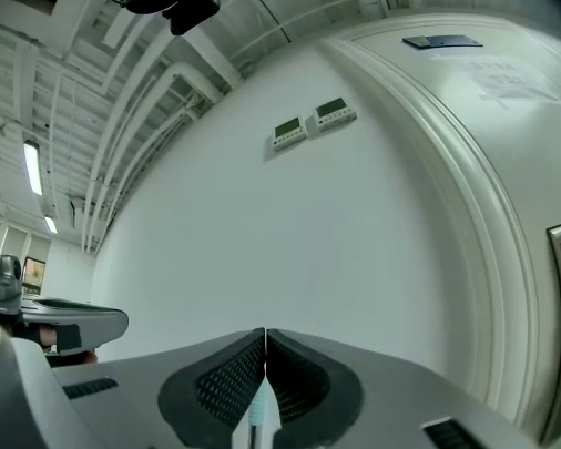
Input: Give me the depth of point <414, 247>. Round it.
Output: 19 centimeters, roughly.
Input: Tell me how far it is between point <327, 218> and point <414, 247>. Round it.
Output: Roughly 13 centimeters in a straight line.
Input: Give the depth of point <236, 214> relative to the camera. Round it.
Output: That's 38 centimeters.
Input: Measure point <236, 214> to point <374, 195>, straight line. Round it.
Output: About 28 centimeters apart.
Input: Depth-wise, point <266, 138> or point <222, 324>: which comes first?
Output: I'd say point <222, 324>.
